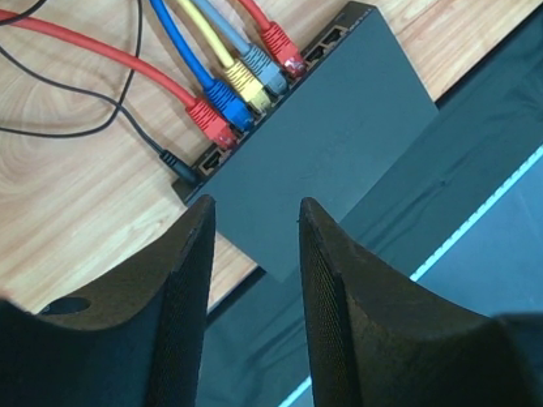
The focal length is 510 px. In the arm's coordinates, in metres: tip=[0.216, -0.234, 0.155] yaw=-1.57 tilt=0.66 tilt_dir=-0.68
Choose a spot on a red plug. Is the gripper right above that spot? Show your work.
Red plug: pixel (202, 114)
Going straight down, the gripper lands at: (138, 86)
Error right in the picture ~ 0.031 m
Error up in the picture ~ -0.016 m
Picture right, in the arm's axes = (cos(yaw), sin(yaw)) = (cos(-1.57), sin(-1.57)) = (0.001, -1.000)
Picture up, in the arm's axes = (-sin(yaw), cos(yaw)) = (1.000, 0.001)
Move = error right * picture right + error up * picture up = 0.031 * (0.001, -1.000) + (-0.016) * (1.000, 0.001) = (-0.016, -0.031) m
New position = tip + move = (0.216, -0.234) + (-0.016, -0.031) = (0.200, -0.265) m
Distance to move = sqrt((-0.016)**2 + (-0.031)**2) = 0.035 m
Lined up (within 0.02 m)? 0.035 >= 0.02, so no
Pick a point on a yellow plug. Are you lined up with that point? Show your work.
Yellow plug: pixel (243, 81)
Going straight down, the gripper lands at: (138, 86)
Error right in the picture ~ 0.054 m
Error up in the picture ~ 0.001 m
Picture right, in the arm's axes = (cos(yaw), sin(yaw)) = (cos(-1.57), sin(-1.57)) = (0.001, -1.000)
Picture up, in the arm's axes = (-sin(yaw), cos(yaw)) = (1.000, 0.001)
Move = error right * picture right + error up * picture up = 0.054 * (0.001, -1.000) + 0.001 * (1.000, 0.001) = (0.001, -0.054) m
New position = tip + move = (0.216, -0.234) + (0.001, -0.054) = (0.217, -0.288) m
Distance to move = sqrt(0.001**2 + (-0.054)**2) = 0.054 m
Lined up (within 0.02 m)? 0.054 >= 0.02, so no
